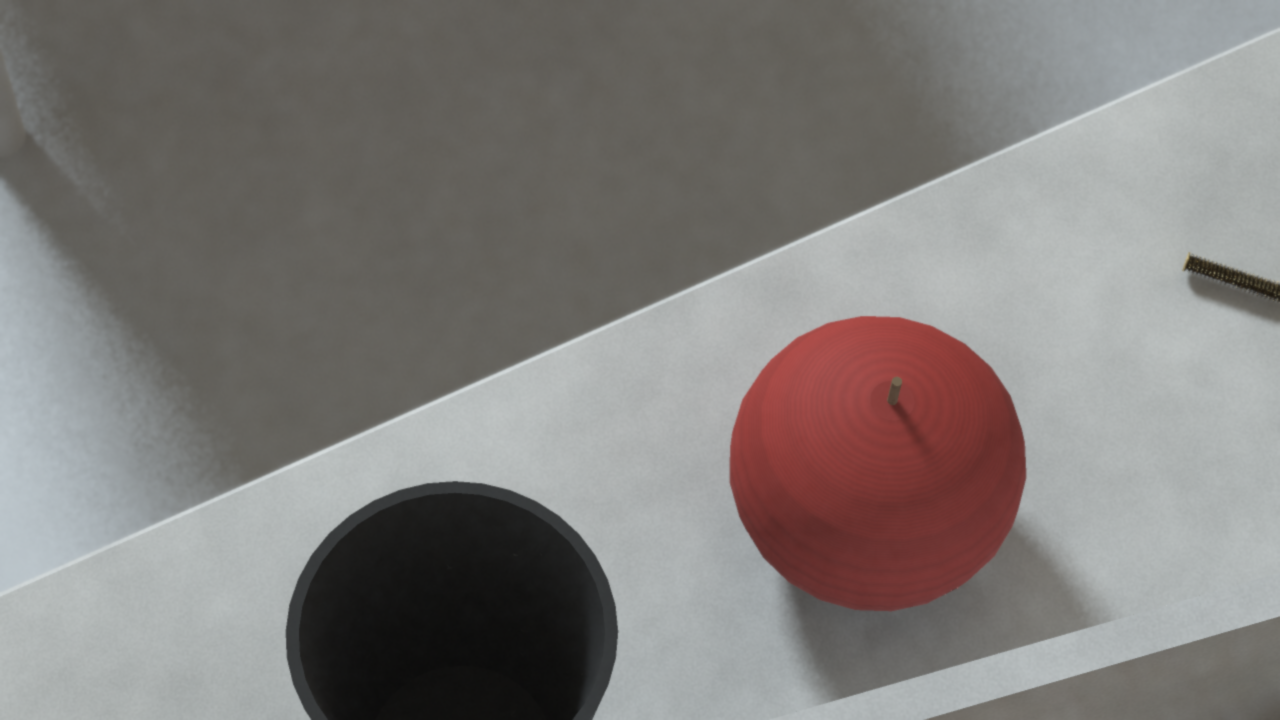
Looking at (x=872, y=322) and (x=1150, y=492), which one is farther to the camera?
(x=1150, y=492)

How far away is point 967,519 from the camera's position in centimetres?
68.9

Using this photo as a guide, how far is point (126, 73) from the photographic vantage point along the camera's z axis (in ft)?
5.374

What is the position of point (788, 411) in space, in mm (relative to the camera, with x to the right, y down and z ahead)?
(36, 13, 693)

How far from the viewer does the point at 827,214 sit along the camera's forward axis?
1.609 metres

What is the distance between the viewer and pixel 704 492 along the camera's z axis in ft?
2.463

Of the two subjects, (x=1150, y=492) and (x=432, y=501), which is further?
(x=1150, y=492)

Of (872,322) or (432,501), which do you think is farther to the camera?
(872,322)

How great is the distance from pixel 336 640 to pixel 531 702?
0.220 ft

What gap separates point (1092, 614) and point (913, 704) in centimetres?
15.4

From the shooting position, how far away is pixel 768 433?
2.281ft

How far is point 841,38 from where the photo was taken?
1666 mm

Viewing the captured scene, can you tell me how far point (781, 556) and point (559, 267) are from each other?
89.4cm

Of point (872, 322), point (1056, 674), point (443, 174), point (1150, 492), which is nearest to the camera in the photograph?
point (1056, 674)

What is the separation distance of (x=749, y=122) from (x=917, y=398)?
0.960m

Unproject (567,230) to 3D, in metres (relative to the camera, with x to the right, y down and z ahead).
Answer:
(-0.041, -0.073, 1.598)

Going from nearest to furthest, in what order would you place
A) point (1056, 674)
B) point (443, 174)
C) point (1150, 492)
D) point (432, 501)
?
point (1056, 674) < point (432, 501) < point (1150, 492) < point (443, 174)

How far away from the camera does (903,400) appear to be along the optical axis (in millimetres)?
687

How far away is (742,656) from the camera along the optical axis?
0.729 meters

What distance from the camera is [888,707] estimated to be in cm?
59.6

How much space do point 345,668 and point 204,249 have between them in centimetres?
93.0

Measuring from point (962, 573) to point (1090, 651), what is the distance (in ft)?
0.326

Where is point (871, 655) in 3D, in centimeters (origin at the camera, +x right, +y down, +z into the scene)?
(6.0, 7.6, 73.0)
